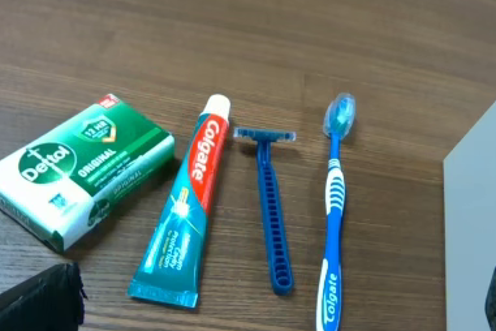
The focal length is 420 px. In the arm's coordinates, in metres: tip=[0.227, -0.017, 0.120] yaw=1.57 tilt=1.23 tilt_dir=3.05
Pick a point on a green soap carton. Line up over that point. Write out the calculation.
Green soap carton: pixel (56, 185)
Going straight down, the gripper lands: below the image
Offset right in the image ≈ -0.090 m
Offset up in the image ≈ 0.086 m
Image right, in the arm's axes = (cos(yaw), sin(yaw)) = (cos(1.57), sin(1.57)) = (0.001, 1.000)
Image up, in the arm's axes = (-sin(yaw), cos(yaw)) = (-1.000, 0.001)
Move = offset right × image right + offset up × image up = -0.090 × (0.001, 1.000) + 0.086 × (-1.000, 0.001) = (-0.086, -0.090) m
Target = tip + move = (0.227, -0.017) + (-0.086, -0.090) = (0.141, -0.107) m
Distance to move = √((-0.086)² + (-0.090)²) = 0.124 m
Lined up before moving (within 0.02 m)? 0.124 ≥ 0.02, so no
